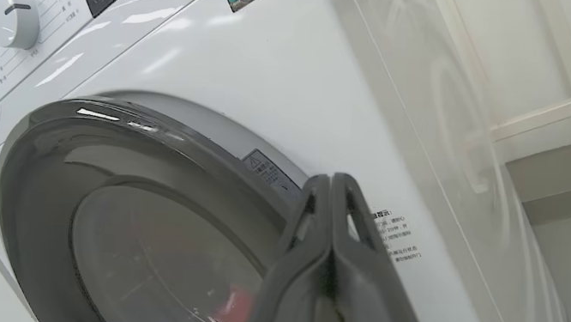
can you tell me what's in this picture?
a tilted close-up of the front of a white appliance that looks like a washing machine, with a dark gripper reaching in from the bottom edge.

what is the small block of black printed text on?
the white front of the machine

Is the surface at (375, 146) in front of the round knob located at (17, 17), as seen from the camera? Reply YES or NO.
YES

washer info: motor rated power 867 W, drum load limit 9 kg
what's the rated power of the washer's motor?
the motor is rated at 867 W.

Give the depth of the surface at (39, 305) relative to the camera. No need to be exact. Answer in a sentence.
The camera is 50 cm from the surface at (39, 305).

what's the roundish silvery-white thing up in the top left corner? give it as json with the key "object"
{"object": "control knob"}

